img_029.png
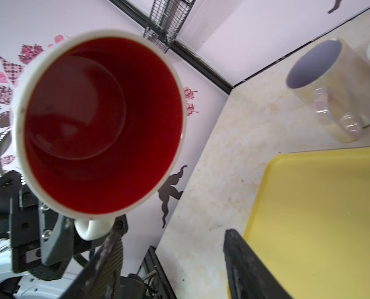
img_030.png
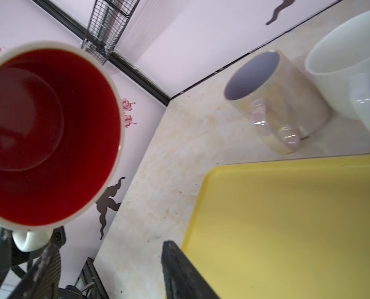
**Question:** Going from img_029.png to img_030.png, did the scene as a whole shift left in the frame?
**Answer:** yes

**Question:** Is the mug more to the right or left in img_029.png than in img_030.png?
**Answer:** right

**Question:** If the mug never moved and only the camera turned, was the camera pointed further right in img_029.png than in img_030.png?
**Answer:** no

